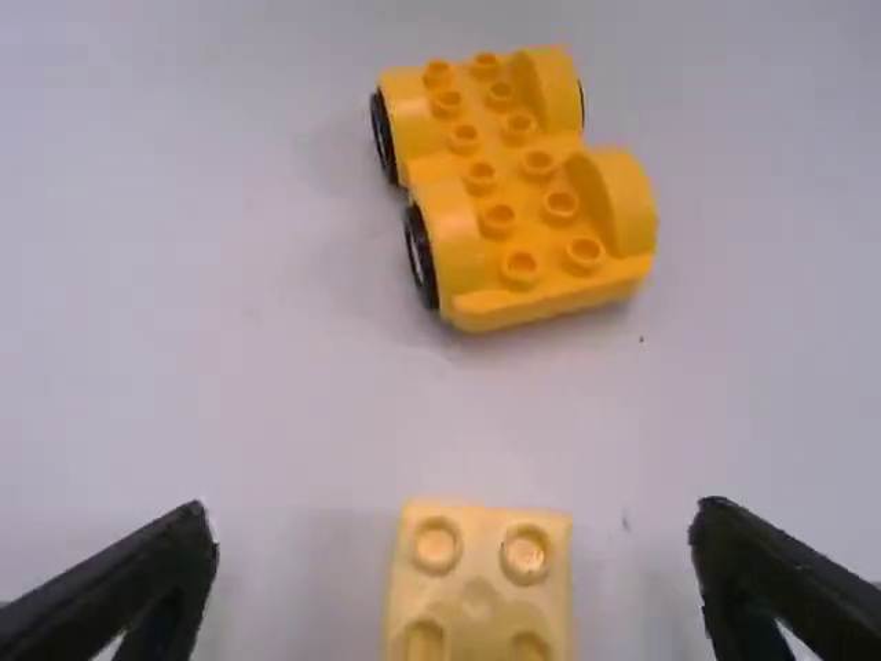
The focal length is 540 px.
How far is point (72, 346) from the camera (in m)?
0.142
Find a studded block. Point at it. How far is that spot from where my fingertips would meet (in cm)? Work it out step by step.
Where the fingertips would meet: at (455, 530), depth ~ 9.5 cm
Studded block: at (475, 594), depth ~ 9.1 cm
Ahead = object depth - fingertip depth = 9.1 - 9.5 = -0.4 cm
Right of the fingertips ~ 0.3 cm
Down from the fingertips ~ 0.9 cm
Distance = sqrt(ahead**2 + right**2 + down**2) = sqrt((-0.4)**2 + 0.3**2 + 0.9**2) = 1.0 cm
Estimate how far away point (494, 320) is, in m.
0.130
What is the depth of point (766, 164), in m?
0.180
